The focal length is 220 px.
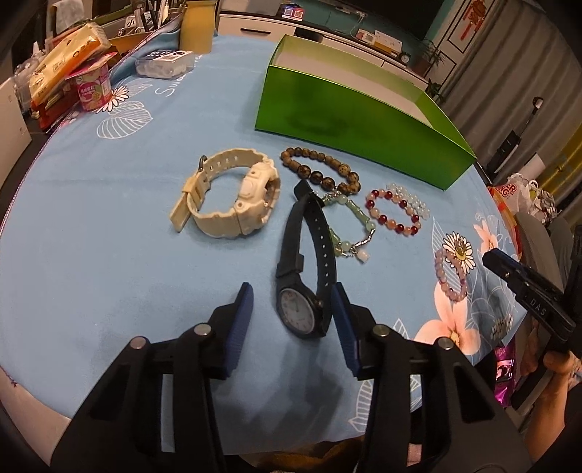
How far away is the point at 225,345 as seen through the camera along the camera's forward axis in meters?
0.070

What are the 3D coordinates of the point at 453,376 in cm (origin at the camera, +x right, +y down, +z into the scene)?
(5.0, 4.5, 4.3)

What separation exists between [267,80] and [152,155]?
4.76 inches

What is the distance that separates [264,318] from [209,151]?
0.147 metres

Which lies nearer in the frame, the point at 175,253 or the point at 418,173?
the point at 175,253

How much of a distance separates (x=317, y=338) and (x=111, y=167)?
21.6 centimetres

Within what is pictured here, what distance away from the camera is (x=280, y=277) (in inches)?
5.02

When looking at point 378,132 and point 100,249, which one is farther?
point 378,132

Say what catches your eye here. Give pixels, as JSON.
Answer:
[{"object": "cream watch", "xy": [233, 193]}, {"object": "brown bead bracelet", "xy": [320, 169]}, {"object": "pink cup", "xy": [95, 86]}, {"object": "green jade bracelet", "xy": [351, 226]}, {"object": "black watch", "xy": [304, 262]}, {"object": "clear bead bracelet", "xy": [413, 198]}]

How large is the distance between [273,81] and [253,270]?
15.7 cm

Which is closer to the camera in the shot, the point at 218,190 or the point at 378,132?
the point at 218,190

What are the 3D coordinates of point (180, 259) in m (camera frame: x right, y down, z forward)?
(-0.071, 0.019, 0.130)

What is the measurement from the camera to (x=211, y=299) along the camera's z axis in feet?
0.406

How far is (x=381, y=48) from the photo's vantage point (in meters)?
1.480

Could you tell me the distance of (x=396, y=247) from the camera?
0.606 ft

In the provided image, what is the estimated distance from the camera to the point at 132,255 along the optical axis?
12.0cm

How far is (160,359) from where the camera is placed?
60mm

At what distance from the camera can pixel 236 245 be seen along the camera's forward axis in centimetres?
14.6
